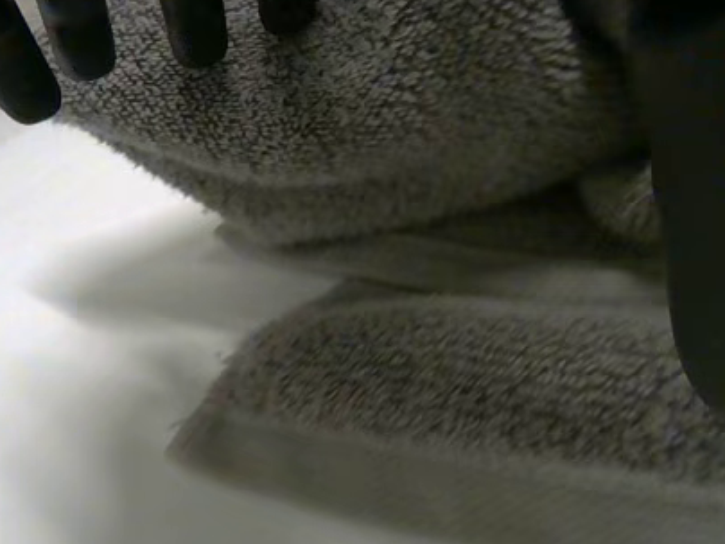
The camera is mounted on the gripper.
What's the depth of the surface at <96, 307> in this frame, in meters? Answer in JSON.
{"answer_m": 0.261}
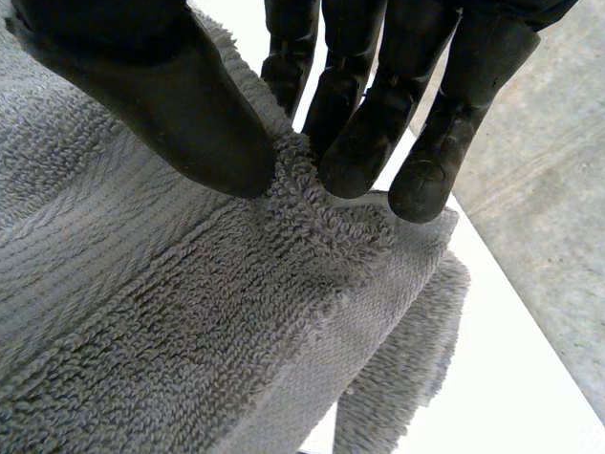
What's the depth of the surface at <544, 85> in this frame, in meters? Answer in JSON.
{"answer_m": 0.489}
